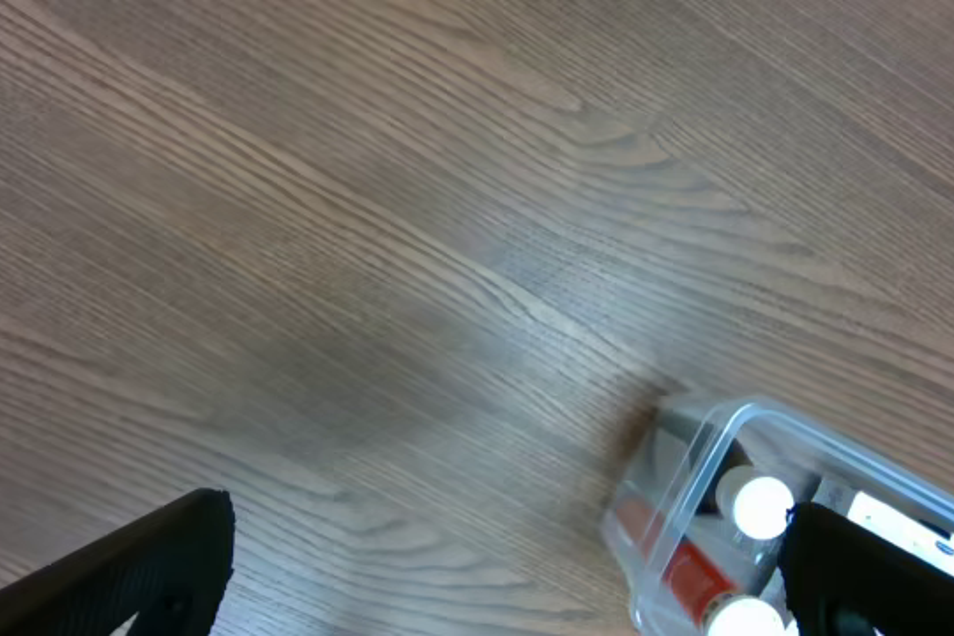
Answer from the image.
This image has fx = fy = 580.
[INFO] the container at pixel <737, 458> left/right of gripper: Right
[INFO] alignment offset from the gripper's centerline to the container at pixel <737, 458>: Right: 117 mm, then down: 117 mm
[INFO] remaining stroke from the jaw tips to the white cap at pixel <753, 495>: 129 mm
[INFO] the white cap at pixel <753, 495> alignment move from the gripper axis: Right: 113 mm, then down: 115 mm
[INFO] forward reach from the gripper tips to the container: 158 mm
